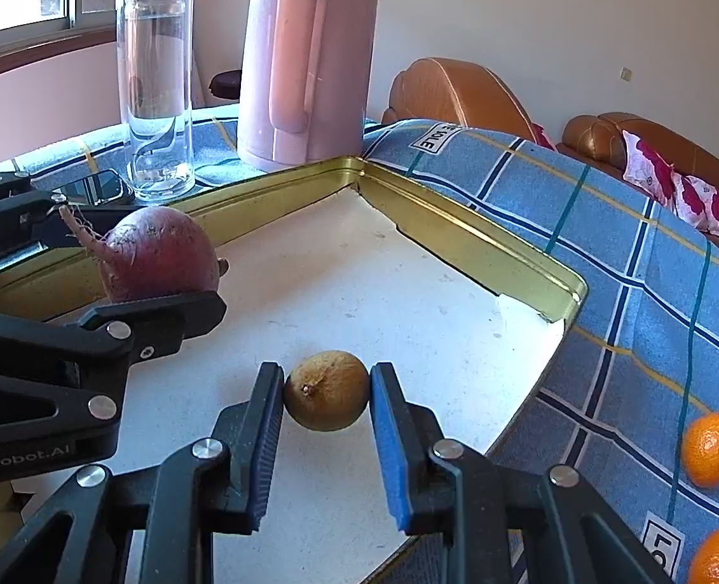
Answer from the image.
Please report the distance between the lens and the point at (167, 316). Report lengths in cm. Roughly is fine. Digits only.
=> 11
Please report how much more distance separates the camera from the point at (236, 44) than from the point at (409, 304). Report lengths in cm. Roughly is fine. Digits only.
=> 172
How long would a straight line from the point at (345, 557) to the point at (236, 44) be (cm)? Roughly is fine. Digits only.
=> 254
From the camera, how far is the point at (345, 557) (cm)? Roughly is fine. Digits only.
=> 12
